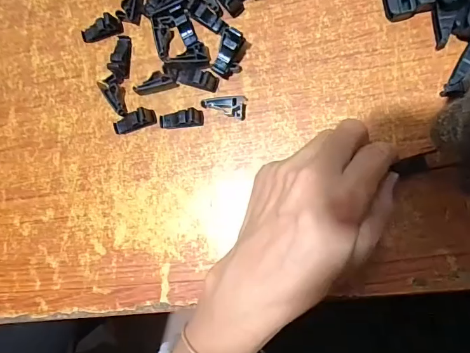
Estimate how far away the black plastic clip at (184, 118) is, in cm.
26.0
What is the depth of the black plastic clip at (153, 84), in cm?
26.7
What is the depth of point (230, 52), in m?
0.246
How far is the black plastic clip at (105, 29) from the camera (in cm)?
27.3
